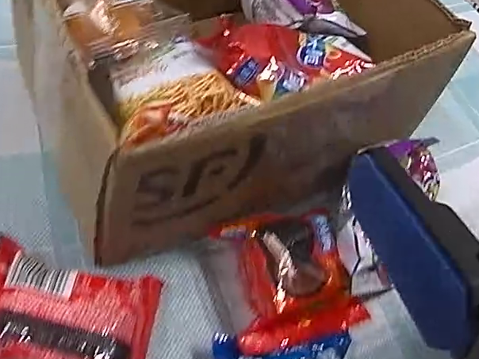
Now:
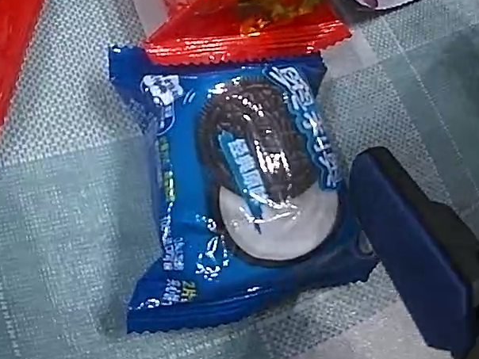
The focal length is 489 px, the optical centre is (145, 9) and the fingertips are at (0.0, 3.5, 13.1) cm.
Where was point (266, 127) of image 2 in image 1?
out of view
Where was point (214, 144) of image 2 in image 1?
out of view
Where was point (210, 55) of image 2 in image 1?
[279, 342]
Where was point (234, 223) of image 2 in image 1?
out of view
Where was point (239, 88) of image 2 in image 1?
out of view
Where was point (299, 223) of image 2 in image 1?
out of view
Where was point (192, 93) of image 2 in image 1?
out of view
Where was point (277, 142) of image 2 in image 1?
out of view
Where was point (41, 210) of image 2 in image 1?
out of view
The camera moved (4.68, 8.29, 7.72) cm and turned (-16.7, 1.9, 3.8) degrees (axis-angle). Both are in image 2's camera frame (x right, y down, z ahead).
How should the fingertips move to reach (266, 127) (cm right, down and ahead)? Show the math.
Match in image 1: out of view, so can't triangulate
Depth by eye ≈ 13.4 cm
Right of the camera ≈ 3.5 cm
Down from the camera ≈ 3.4 cm
From the fingertips = (right, down, depth) - fingertips = (3.5, 3.4, 13.4) - (0.0, 3.5, 13.1) = (3.5, -0.1, 0.3) cm
Between the fingers? maybe
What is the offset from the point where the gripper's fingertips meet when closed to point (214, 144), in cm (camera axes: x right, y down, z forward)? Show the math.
Match in image 1: out of view, so can't triangulate
Depth by eye ≈ 13.1 cm
Right of the camera ≈ 1.9 cm
Down from the camera ≈ 3.8 cm
From the fingertips = (right, down, depth) - fingertips = (1.9, 3.8, 13.1) - (0.0, 3.5, 13.1) = (1.9, 0.3, 0.0) cm
Between the fingers? yes
